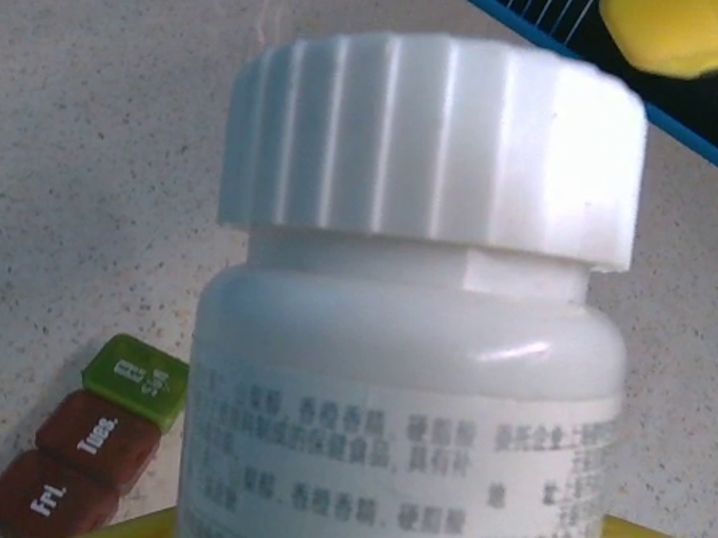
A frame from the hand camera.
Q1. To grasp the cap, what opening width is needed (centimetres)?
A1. 1.5

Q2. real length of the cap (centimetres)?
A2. 3.7

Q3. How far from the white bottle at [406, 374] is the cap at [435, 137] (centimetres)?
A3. 1.8

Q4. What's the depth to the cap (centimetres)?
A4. 4.7

